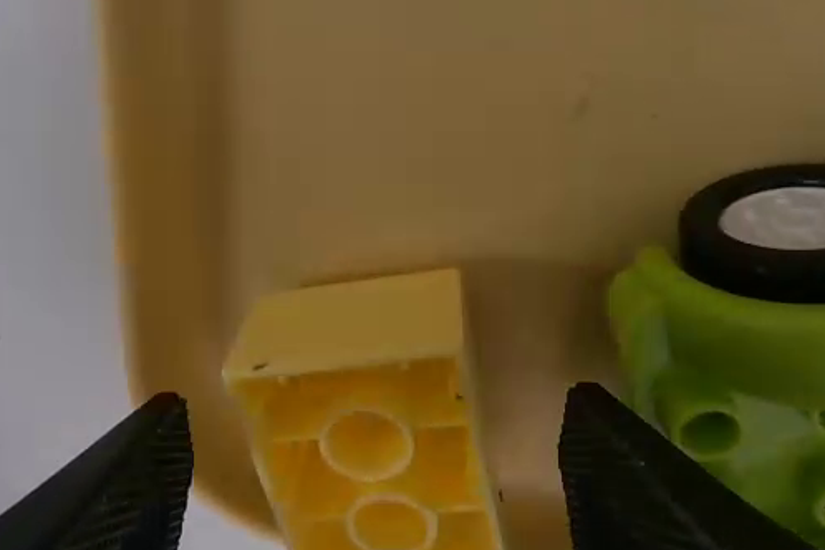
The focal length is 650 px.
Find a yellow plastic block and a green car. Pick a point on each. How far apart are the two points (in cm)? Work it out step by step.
Yellow plastic block: pixel (350, 381), depth: about 8.9 cm
Green car: pixel (747, 337), depth: about 7.6 cm
Gap across the image: about 4.8 cm
Depth gap = 8.9 - 7.6 = 1.3 cm
Straight-line distance = sqrt(gap across the image^2 + depth gap^2) = sqrt(4.8^2 + 1.3^2) = 5.0 cm
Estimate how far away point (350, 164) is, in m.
0.10
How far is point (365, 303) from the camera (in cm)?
9.8
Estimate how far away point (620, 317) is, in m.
0.09
